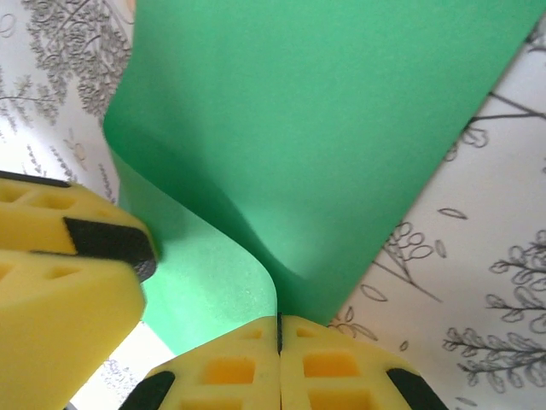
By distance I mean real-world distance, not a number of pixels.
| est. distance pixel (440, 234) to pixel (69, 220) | 9.0cm |
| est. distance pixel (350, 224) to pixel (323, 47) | 3.9cm |
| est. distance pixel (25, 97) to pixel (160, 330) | 13.0cm |
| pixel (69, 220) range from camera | 8.7cm |
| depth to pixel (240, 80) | 8.3cm |
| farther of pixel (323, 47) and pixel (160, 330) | pixel (160, 330) |
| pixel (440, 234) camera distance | 6.7cm |
